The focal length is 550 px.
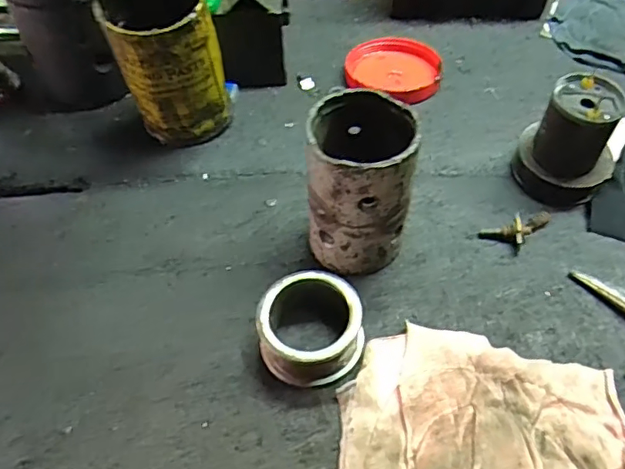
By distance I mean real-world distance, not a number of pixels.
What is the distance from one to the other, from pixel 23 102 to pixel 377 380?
0.41 m

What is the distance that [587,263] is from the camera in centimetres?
38.2

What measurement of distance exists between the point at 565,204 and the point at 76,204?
382 mm

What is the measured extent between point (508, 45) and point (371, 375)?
1.360ft

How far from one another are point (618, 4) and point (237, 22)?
17.16 inches

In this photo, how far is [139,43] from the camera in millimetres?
386

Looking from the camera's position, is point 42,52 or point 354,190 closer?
point 354,190

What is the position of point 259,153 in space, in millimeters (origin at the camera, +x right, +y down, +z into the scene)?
(-44, -68, 467)

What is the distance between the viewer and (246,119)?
494 millimetres

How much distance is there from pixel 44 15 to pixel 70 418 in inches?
12.11

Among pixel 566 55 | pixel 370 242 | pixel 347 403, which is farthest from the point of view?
pixel 566 55

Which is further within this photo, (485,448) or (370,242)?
(370,242)

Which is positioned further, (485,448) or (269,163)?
(269,163)

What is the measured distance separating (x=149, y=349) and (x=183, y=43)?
209mm

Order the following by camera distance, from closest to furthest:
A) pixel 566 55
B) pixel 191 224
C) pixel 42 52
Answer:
pixel 191 224, pixel 42 52, pixel 566 55

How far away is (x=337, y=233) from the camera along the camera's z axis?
0.35m

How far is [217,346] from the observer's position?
0.36m

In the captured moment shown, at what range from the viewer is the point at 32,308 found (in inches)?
15.23

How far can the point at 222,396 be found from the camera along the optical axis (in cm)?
33.7

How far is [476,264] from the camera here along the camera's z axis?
1.272 feet

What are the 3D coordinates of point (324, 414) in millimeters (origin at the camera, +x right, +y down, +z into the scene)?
(7, 105, 324)

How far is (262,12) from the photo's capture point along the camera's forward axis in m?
0.47

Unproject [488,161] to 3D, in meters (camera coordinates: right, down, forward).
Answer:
(0.147, -0.061, 0.454)
